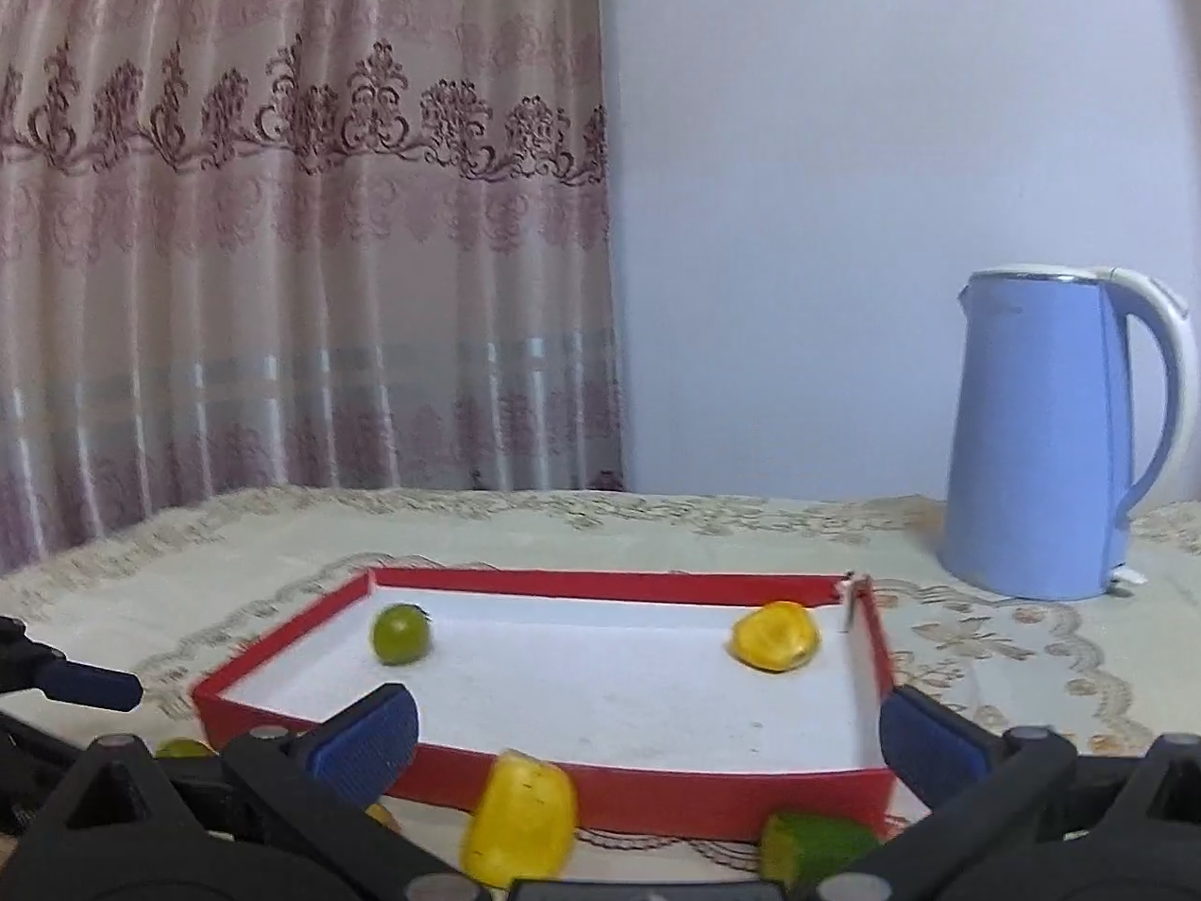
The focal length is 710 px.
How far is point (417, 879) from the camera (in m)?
0.058
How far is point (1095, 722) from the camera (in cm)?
28.4
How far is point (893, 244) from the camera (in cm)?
115.0
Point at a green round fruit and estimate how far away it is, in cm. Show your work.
Position in the image: (398, 634)
Opposite edges: (400, 603), (400, 664)
Span in the image = 664 − 603 = 61 px
Real span ≈ 3.4 cm
Distance from the camera = focal length × real span / span in the image = 710 × 3.4 / 61 = 39.6 cm
